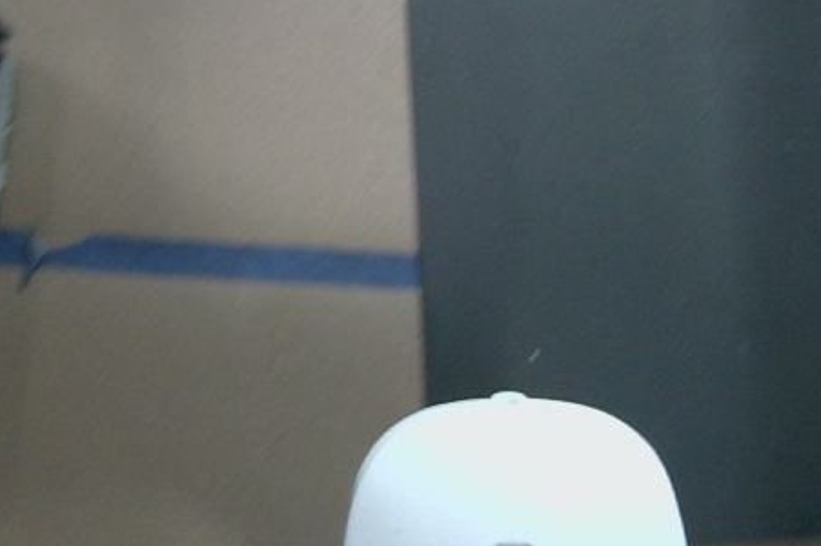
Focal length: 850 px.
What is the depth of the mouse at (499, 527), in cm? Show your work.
Real size ≈ 5.5 cm
Opposite edges: (346, 527), (683, 527)
Size in pixels = 683 − 346 = 337 px
Depth = focal length × real size ÷ size in pixels = 850 × 5.5 ÷ 337 = 13.9 cm
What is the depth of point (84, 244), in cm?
21.5
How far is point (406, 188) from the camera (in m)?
0.236
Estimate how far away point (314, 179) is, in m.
0.231
